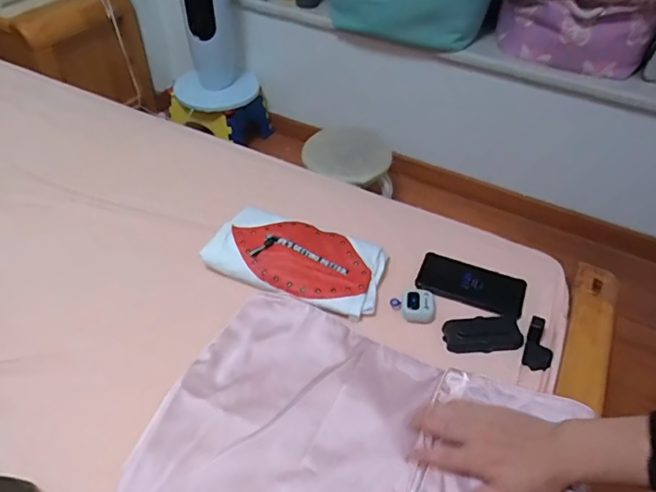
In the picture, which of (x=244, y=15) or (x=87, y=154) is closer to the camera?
(x=87, y=154)

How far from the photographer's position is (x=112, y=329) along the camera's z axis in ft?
2.308

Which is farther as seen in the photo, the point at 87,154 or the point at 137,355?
the point at 87,154

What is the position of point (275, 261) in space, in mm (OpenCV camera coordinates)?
(-83, 24, 766)

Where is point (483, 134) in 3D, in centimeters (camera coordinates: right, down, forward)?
(55.4, -39.9, 172.9)

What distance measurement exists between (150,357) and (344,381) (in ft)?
0.943

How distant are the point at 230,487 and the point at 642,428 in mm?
427

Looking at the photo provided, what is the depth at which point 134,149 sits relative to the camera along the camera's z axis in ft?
3.280

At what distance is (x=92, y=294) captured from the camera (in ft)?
2.358

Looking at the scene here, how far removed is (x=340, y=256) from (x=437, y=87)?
1064 mm

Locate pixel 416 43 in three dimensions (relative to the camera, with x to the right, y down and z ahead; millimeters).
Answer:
(274, -627, 1498)

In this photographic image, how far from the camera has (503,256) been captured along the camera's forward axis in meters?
0.860

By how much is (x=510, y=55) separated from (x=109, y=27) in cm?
131.5

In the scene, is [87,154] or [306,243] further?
[87,154]

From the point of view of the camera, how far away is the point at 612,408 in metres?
1.196

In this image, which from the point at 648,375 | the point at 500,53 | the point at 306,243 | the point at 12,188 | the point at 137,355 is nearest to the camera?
the point at 137,355

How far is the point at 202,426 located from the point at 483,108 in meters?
1.400

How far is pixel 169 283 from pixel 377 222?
0.433 metres

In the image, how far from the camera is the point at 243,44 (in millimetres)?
1731

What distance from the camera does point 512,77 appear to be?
1.428 metres

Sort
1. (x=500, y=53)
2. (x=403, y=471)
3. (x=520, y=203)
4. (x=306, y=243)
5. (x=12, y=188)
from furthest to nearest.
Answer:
(x=520, y=203), (x=500, y=53), (x=12, y=188), (x=306, y=243), (x=403, y=471)

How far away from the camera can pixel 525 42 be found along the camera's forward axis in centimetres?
136.6

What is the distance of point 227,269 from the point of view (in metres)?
0.769
